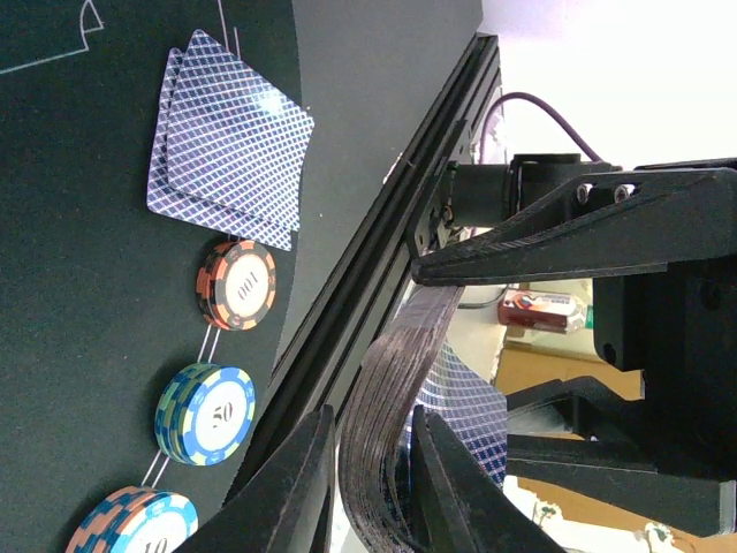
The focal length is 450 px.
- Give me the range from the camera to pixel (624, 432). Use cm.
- 14.1 centimeters from the camera.
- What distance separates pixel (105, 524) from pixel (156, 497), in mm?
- They're about 17 millimeters apart.
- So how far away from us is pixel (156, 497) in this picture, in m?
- It's 0.161 meters away.
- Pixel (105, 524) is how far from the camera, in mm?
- Roughly 150 millimeters.
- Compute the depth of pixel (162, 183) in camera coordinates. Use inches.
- It's 6.5 inches away.
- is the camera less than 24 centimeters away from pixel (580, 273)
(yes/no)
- yes
